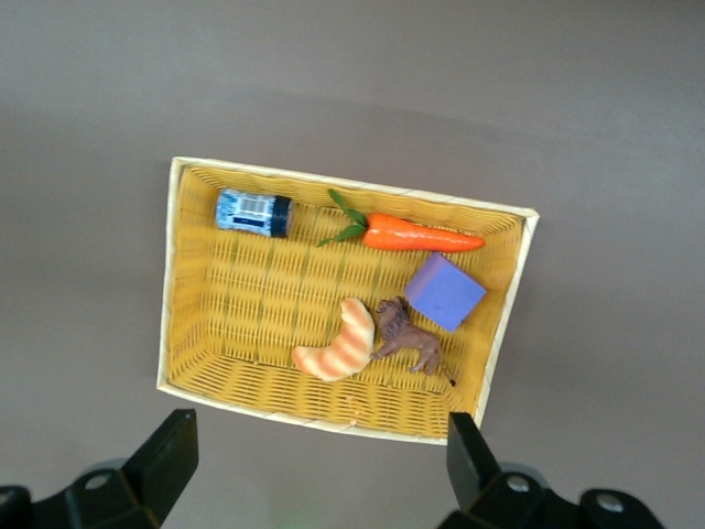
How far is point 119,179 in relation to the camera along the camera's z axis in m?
0.52

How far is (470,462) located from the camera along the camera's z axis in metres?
0.12

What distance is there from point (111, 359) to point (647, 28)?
2.494ft

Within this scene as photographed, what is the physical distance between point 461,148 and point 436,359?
0.26 metres

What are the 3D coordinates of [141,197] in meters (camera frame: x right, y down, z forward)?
(-0.262, -0.084, 0.519)

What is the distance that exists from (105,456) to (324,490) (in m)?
0.32

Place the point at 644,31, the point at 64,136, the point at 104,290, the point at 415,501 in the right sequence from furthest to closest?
the point at 415,501, the point at 104,290, the point at 64,136, the point at 644,31

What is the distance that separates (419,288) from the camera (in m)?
0.48

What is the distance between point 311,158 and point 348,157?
44 millimetres

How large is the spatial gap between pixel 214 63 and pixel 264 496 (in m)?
0.58

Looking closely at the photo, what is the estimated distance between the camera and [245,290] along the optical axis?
1.763 ft

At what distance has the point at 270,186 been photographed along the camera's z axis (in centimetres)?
46.9

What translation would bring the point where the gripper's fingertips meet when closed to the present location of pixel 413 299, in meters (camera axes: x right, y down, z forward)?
(0.075, -0.023, 0.308)

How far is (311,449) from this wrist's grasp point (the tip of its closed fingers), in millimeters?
470

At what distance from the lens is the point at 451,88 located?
0.48m

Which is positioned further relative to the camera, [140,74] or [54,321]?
[54,321]

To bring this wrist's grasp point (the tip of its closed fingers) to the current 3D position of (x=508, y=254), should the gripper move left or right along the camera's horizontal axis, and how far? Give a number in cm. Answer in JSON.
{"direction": "right", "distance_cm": 18.0}

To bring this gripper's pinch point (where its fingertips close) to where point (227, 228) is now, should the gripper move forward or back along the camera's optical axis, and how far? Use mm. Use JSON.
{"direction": "forward", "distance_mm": 311}

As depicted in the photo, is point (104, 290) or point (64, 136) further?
point (104, 290)

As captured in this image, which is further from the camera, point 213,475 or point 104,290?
point 213,475

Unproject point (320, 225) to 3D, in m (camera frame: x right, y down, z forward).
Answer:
(-0.042, -0.049, 0.515)

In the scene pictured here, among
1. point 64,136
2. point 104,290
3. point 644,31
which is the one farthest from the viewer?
point 104,290

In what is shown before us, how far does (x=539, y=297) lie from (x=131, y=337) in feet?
1.74

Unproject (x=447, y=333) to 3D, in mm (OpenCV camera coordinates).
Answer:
(117, 85, 541)

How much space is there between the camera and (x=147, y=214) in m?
0.52

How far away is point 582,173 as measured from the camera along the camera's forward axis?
0.50 meters

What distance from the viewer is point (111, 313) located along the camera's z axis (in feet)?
1.82
